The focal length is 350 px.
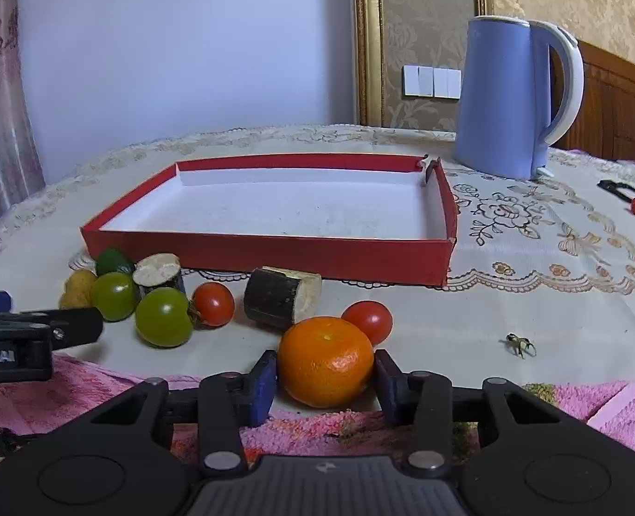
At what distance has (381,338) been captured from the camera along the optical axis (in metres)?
0.17

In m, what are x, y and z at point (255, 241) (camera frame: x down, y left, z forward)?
(-0.011, 0.040, 0.225)

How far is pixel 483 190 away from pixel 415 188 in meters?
0.09

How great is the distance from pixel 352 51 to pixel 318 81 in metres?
0.14

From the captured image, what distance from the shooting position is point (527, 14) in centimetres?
74.0

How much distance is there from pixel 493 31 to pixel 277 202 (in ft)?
1.18

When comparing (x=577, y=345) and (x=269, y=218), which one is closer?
(x=577, y=345)

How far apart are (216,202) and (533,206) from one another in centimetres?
34.6

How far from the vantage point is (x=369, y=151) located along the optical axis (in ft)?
1.69

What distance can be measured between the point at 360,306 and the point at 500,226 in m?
0.20

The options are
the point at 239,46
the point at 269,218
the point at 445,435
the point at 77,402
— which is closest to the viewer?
the point at 445,435

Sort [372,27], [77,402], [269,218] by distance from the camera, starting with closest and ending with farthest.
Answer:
[77,402] → [269,218] → [372,27]

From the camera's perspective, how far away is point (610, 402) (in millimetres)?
99

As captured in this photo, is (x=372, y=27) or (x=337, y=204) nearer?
(x=337, y=204)

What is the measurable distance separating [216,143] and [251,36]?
1.597 feet

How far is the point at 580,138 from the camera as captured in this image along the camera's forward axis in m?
0.82

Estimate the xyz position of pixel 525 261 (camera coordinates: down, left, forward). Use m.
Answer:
(0.001, -0.165, 0.240)

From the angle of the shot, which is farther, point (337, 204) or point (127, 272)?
point (337, 204)

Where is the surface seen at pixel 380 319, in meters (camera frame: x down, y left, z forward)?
(0.031, -0.032, 0.172)

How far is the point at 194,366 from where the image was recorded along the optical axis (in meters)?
0.17

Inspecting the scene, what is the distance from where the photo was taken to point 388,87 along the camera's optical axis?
2.837 ft

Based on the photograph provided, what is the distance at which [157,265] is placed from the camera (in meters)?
0.21

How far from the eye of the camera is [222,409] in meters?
0.07
